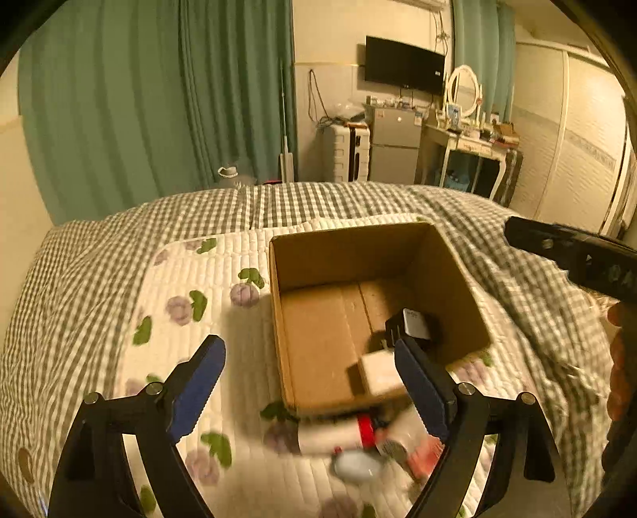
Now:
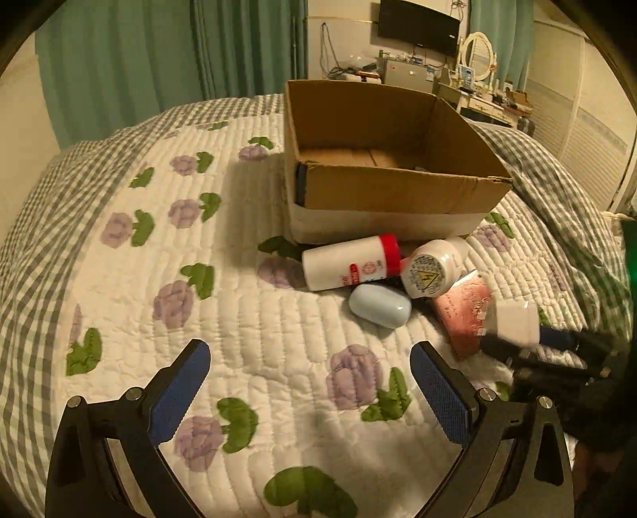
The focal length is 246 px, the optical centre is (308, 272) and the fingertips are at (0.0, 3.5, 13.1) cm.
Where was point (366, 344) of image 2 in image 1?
[347, 494]
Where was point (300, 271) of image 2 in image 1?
[296, 441]
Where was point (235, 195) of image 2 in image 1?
[233, 353]
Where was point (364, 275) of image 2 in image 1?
[346, 451]
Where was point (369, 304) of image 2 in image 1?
[348, 472]
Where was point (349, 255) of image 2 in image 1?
[333, 440]
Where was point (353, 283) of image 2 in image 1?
[337, 454]
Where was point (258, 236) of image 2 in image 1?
[259, 403]
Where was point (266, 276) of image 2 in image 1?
[271, 443]
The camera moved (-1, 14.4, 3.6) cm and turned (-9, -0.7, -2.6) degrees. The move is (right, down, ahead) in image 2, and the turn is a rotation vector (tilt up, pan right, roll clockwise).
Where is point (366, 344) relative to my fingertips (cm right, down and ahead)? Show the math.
In image 1: (347, 494)
Lens distortion: too large to triangulate
Estimated depth: about 17.1 cm
Right of the camera: about 4.3 cm
Down from the camera: about 5.2 cm
From the fingertips = (right, down, depth) - fingertips = (4.3, 5.2, 17.1) - (0.0, 3.5, 13.1) = (4.3, 1.7, 4.0) cm
Between the fingers? no
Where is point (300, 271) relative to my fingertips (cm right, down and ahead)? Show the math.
In image 1: (296, 441)
Lens distortion: too large to triangulate
Estimated depth: about 21.6 cm
Right of the camera = (x - centre x) * depth / focal length = (300 - 308) * 21.6 / 246 = -0.7 cm
Down from the camera = (y - centre y) * depth / focal length = (271 - 272) * 21.6 / 246 = -0.1 cm
From the fingertips = (right, down, depth) - fingertips = (-0.7, -0.1, 21.6) - (0.0, 3.5, 13.1) = (-0.7, -3.6, 8.5) cm
Between the fingers? no
